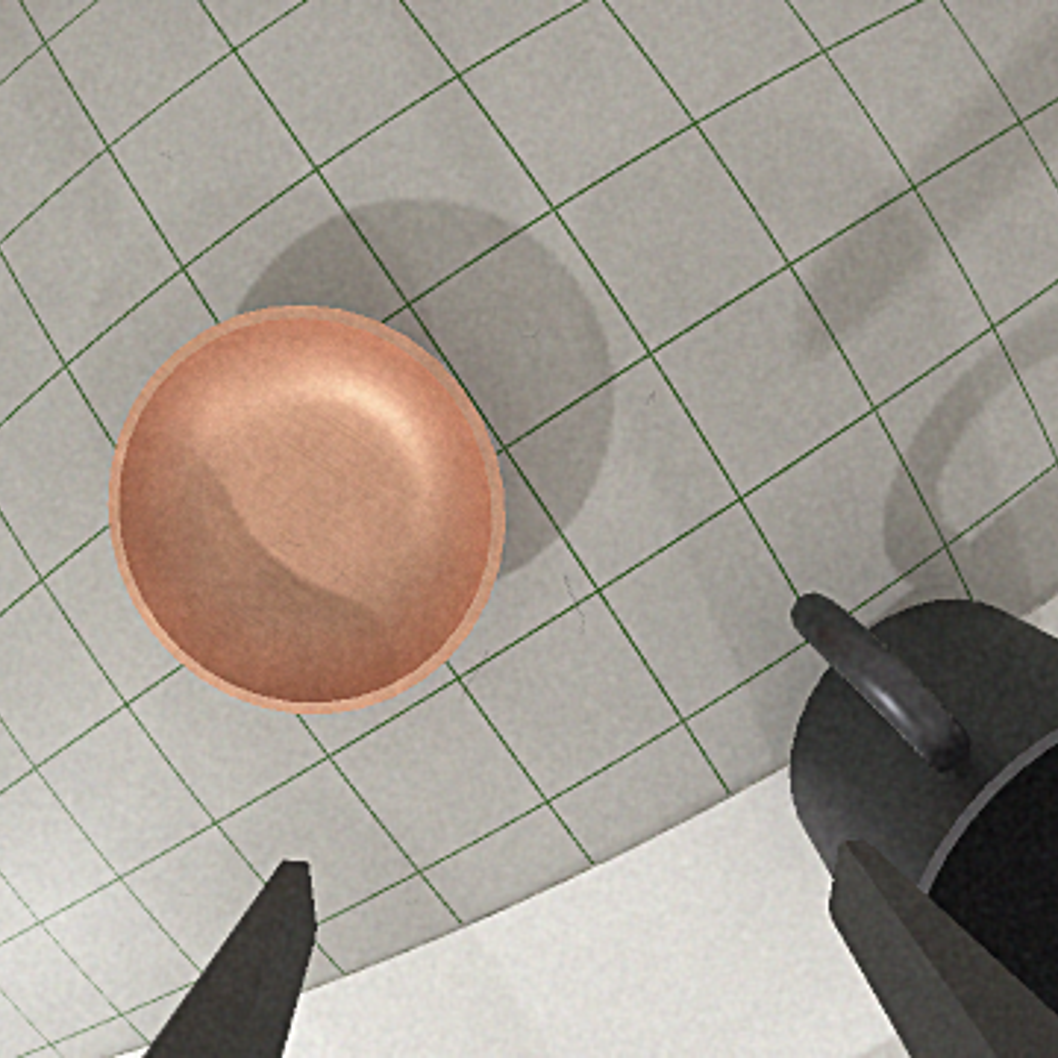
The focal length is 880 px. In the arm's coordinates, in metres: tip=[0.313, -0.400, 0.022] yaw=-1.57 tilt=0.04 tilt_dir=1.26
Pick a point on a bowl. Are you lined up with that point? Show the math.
Bowl: pixel (307, 509)
Spot straight below the gripper: (562, 711)
Offset right in the picture ≈ -0.065 m
Offset up in the picture ≈ 0.055 m
Picture right, in the arm's axes = (cos(yaw), sin(yaw)) = (cos(-1.57), sin(-1.57)) = (0.001, -1.000)
Picture up, in the arm's axes = (-sin(yaw), cos(yaw)) = (1.000, 0.001)
Move = offset right × picture right + offset up × picture up = -0.065 × (0.001, -1.000) + 0.055 × (1.000, 0.001) = (0.055, 0.065) m
New position = tip + move = (0.313, -0.400) + (0.055, 0.065) = (0.368, -0.335) m
Length of the move = √(0.055² + 0.065²) = 0.085 m
Lined up (within 0.02 m)? 0.085 ≥ 0.02, so no
